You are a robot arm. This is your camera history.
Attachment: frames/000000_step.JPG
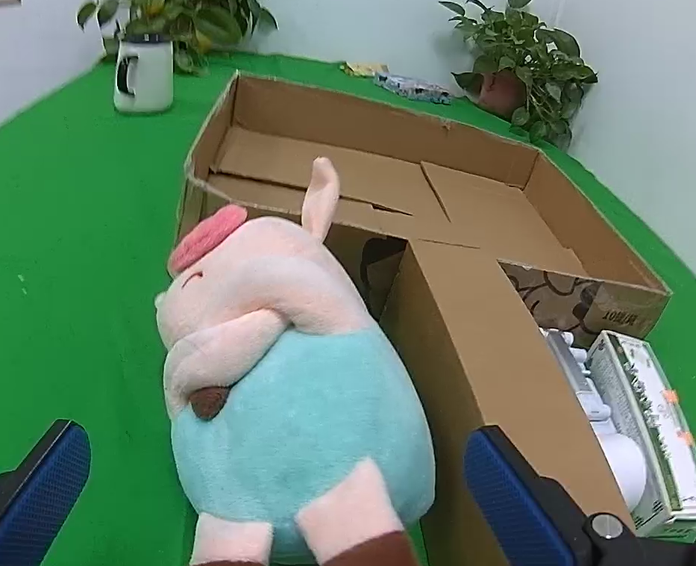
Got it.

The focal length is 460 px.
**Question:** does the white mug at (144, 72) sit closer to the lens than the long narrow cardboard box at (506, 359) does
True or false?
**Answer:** False

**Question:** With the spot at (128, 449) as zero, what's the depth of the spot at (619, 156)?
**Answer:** by 752 millimetres

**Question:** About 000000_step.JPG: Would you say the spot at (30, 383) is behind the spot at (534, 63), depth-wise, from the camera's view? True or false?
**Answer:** False

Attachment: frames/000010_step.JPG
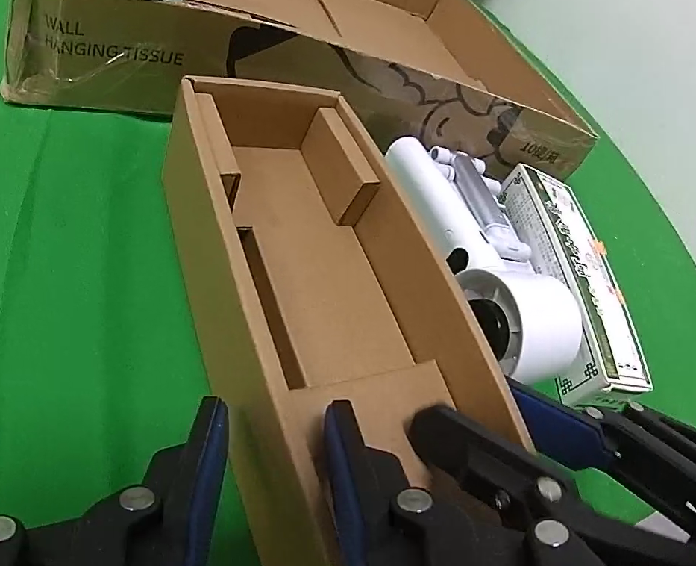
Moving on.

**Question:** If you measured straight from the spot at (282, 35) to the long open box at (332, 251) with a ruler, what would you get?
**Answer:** Around 107 millimetres.

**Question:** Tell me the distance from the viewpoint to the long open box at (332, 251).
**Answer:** Its depth is about 188 millimetres.

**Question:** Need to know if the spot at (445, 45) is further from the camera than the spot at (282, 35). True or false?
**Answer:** True

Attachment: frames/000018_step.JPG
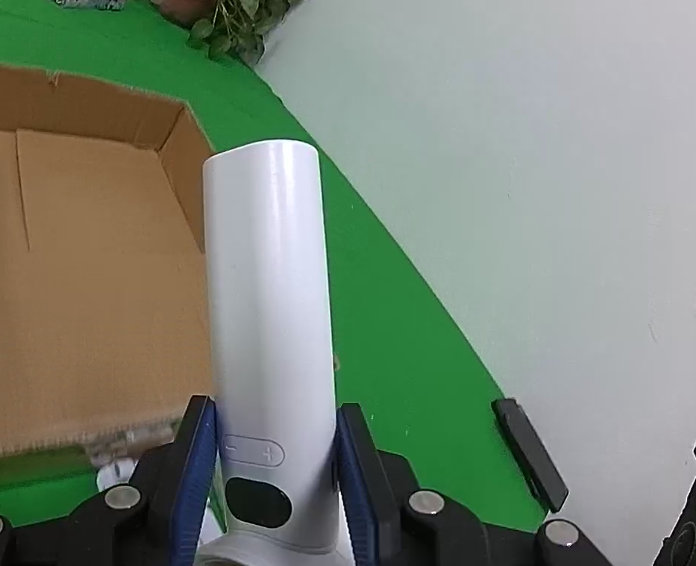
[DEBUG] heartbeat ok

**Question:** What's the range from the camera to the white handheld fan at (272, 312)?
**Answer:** That's 103 millimetres.

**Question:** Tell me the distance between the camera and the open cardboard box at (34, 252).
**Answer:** The depth is 284 millimetres.

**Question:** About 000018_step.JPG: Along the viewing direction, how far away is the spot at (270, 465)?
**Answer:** Somewhere near 102 millimetres.

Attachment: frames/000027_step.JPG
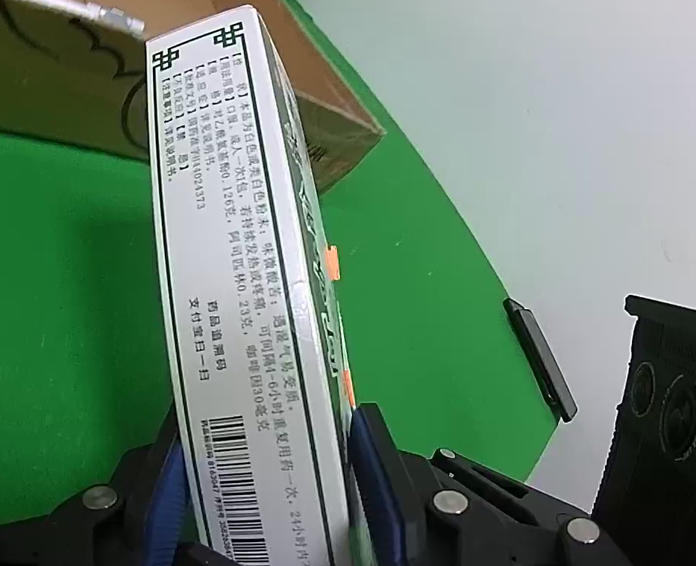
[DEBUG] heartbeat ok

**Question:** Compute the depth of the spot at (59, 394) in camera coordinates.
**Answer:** I'd say 124 millimetres.

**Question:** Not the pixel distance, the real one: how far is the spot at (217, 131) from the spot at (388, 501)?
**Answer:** ~96 millimetres

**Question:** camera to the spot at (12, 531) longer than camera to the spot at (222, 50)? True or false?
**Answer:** False

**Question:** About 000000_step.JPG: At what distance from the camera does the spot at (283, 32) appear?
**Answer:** Looks like 1122 millimetres.

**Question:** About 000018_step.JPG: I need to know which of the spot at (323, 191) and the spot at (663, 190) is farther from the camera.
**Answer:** It's the spot at (323, 191).

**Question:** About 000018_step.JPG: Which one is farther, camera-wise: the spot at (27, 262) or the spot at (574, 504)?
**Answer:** The spot at (574, 504) is more distant.

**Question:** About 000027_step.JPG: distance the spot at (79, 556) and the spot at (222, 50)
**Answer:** About 126 millimetres.

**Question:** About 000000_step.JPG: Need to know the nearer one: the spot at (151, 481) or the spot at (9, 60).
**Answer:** Looks like the spot at (151, 481).

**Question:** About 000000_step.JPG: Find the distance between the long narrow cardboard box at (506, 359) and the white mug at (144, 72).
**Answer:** Estimated: 555 millimetres.

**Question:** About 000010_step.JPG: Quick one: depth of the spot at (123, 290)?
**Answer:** Depth: 158 millimetres.

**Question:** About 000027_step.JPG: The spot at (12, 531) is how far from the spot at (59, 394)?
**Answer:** I'd say 70 millimetres.

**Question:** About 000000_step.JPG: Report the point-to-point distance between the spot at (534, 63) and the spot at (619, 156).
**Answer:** ~313 millimetres

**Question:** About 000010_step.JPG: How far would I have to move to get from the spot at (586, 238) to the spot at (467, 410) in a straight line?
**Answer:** roughly 197 millimetres

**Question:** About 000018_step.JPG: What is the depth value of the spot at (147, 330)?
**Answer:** 315 millimetres from the camera.

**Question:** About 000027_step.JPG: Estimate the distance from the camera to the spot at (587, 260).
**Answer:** 608 millimetres, roughly.

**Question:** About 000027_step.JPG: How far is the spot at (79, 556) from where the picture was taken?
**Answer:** Somewhere near 57 millimetres.

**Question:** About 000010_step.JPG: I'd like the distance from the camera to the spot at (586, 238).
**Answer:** About 285 millimetres.

